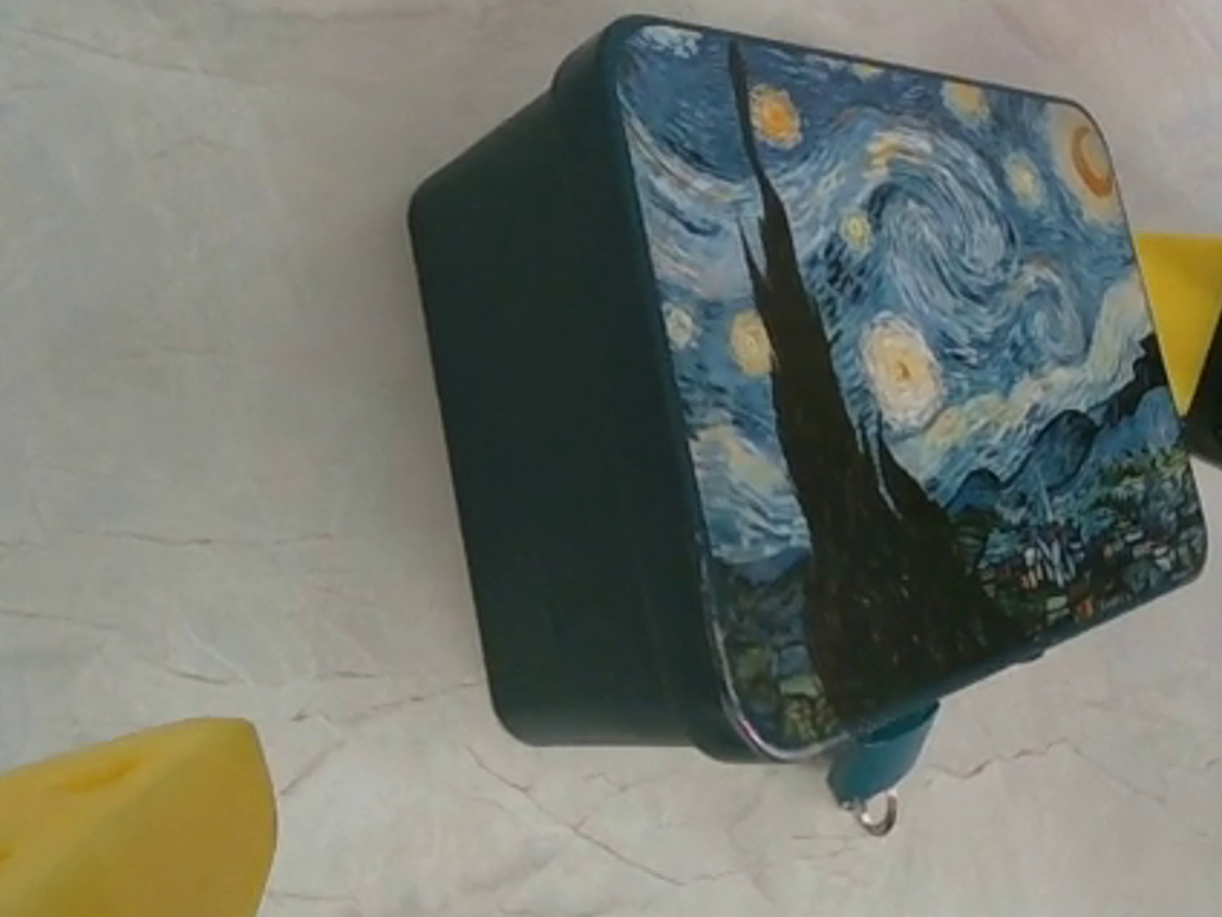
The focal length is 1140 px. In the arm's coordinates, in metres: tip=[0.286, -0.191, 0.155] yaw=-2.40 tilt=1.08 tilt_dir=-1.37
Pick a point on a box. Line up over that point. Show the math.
Box: at (874, 439)
Where the gripper would land: (164, 808)
Gap right in the image ≈ 0.088 m
Gap up in the image ≈ 0.064 m
Image right, in the arm's axes = (cos(yaw), sin(yaw)) = (cos(-2.40), sin(-2.40)) = (-0.737, -0.675)
Image up, in the arm's axes = (-sin(yaw), cos(yaw)) = (0.675, -0.737)
Move = gap right · image right + gap up · image up = 0.088 · (-0.737, -0.675) + 0.064 · (0.675, -0.737) = (-0.022, -0.107) m
Target = tip + move = (0.286, -0.191) + (-0.022, -0.107) = (0.264, -0.298) m
Length of the move = √((-0.022)² + (-0.107)²) = 0.109 m
Already lined up (within 0.02 m)? 0.109 ≥ 0.02, so no
